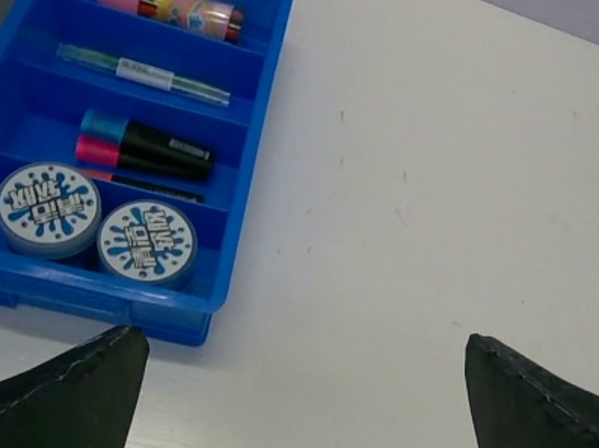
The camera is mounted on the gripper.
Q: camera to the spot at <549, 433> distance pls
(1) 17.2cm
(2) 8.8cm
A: (2)
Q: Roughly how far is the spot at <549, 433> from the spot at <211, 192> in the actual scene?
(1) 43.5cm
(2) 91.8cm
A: (1)
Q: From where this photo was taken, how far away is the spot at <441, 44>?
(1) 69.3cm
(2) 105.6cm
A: (1)
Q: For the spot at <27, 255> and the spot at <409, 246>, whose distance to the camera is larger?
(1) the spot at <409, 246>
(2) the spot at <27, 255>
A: (1)
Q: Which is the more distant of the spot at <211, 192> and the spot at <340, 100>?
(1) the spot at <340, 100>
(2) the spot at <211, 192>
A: (1)
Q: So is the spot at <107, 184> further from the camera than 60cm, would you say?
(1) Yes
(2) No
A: (2)
